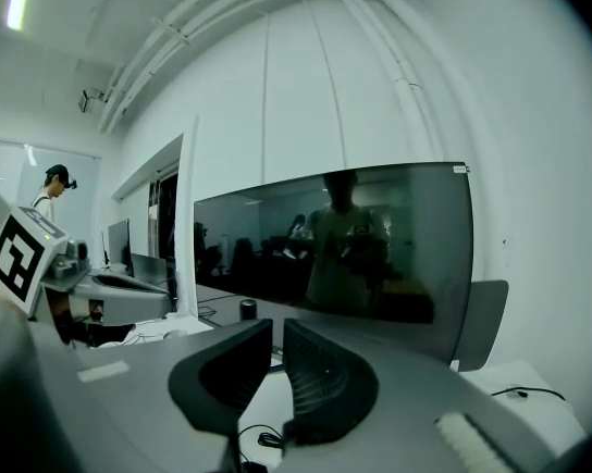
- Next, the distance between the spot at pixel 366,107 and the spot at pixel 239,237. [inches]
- roughly 22.2 inches
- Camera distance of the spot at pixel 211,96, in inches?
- Roughly 28.5 inches.
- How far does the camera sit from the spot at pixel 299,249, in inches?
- 11.4 inches, roughly.
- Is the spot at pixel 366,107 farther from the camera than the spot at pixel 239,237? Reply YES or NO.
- YES.
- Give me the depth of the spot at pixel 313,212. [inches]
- The camera is 11.0 inches from the spot at pixel 313,212.
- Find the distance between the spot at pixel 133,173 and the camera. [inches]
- Roughly 45.0 inches.
